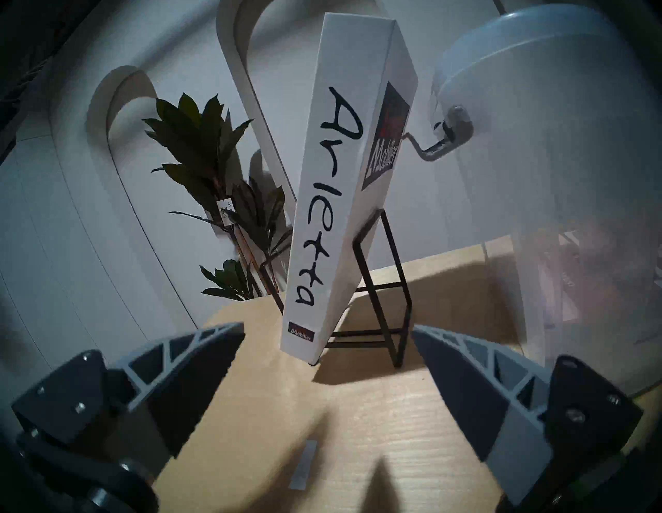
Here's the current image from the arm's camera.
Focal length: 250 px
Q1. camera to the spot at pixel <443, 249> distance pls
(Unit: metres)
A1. 1.43 m

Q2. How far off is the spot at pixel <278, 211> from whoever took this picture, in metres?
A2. 1.26 m

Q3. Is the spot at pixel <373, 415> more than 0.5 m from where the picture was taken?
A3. No

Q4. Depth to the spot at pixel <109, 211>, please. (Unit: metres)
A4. 1.62 m

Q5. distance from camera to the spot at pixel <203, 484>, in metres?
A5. 0.19 m

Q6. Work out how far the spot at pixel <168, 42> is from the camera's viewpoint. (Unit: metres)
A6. 1.13 m

